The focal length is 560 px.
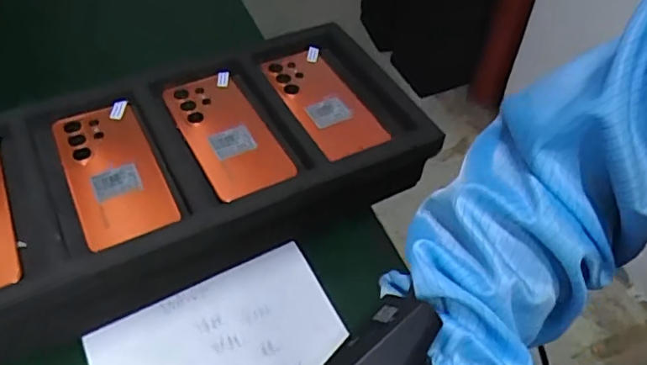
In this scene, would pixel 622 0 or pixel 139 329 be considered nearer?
pixel 139 329

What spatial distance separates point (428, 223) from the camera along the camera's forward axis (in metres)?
0.320

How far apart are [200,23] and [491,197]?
0.837m

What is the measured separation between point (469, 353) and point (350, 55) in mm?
418

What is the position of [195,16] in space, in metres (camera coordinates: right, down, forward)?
(-0.227, -0.294, 0.994)

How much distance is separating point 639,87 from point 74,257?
1.296 feet

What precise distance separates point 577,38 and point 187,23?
994mm

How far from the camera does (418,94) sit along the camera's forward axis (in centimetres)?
188.1

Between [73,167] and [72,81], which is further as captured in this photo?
[72,81]

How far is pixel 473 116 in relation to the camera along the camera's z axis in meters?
1.767

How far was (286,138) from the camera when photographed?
54.4cm

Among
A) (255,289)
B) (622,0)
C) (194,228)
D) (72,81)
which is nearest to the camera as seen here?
(194,228)

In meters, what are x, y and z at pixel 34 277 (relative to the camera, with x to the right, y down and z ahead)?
(-0.217, 0.071, 0.420)

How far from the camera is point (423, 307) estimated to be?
25.9 centimetres

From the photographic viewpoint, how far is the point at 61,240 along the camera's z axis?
443 mm

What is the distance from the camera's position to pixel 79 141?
52.2 cm

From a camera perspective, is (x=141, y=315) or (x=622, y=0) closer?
(x=141, y=315)

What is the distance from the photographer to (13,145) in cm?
51.1

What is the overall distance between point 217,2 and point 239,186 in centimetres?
54.1

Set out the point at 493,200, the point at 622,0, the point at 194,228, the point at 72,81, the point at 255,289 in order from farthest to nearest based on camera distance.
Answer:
the point at 622,0 > the point at 72,81 > the point at 255,289 > the point at 194,228 > the point at 493,200

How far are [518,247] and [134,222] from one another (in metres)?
0.318

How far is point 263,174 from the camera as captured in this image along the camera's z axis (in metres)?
0.511

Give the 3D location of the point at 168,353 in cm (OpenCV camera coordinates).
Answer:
(-13.2, 14.5, 47.6)
